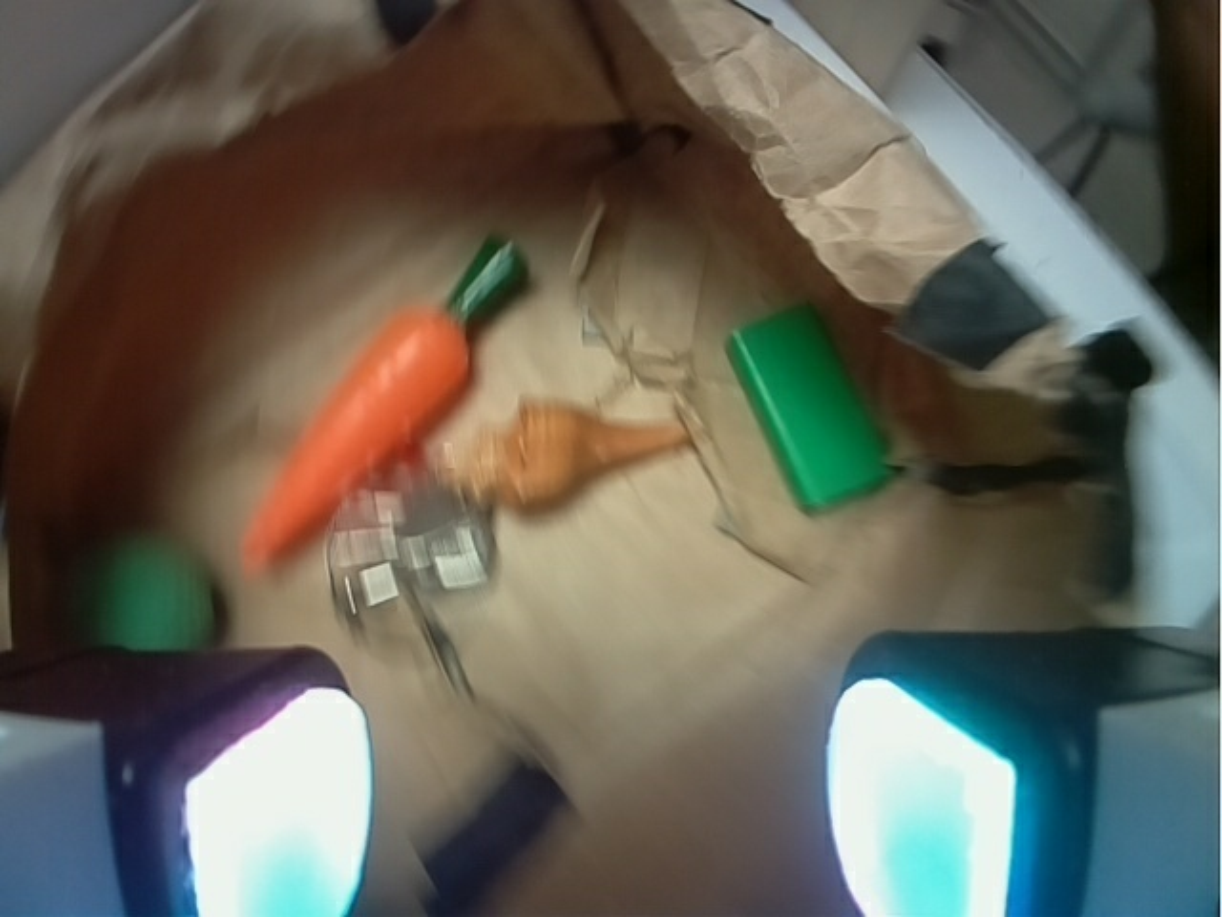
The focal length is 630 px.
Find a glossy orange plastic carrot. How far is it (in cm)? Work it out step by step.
Position in the image: (409, 377)
Edges: (249, 572), (514, 248)
Apparent size = √((514 − 249)² + (572 − 248)²) = 419 px
Actual size ≈ 13.4 cm
Distance from the camera = focal length × actual size ÷ apparent size = 630 × 13.4 ÷ 419 = 20.1 cm
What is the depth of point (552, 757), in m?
0.186
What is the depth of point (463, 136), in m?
0.189
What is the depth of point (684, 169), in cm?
20.3
